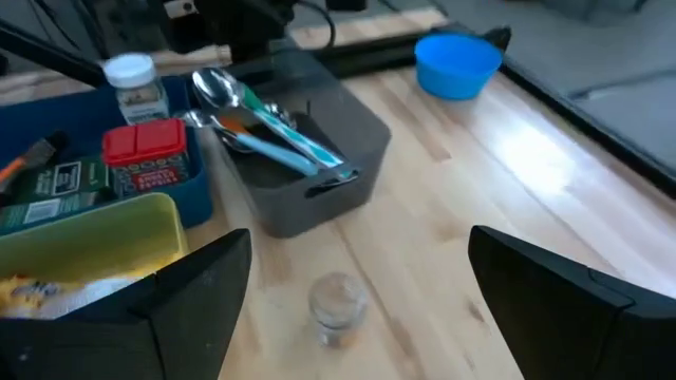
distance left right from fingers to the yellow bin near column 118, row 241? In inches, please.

left: 7.7

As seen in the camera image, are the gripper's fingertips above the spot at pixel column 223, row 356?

yes

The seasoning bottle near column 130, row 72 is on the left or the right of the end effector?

left

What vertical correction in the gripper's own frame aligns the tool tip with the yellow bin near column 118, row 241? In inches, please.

down: 3.5

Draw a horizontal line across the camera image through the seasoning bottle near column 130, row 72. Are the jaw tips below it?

yes

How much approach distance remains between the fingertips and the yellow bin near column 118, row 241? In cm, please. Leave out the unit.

16.2

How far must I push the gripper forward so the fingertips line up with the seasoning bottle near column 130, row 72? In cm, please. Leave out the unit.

25.3

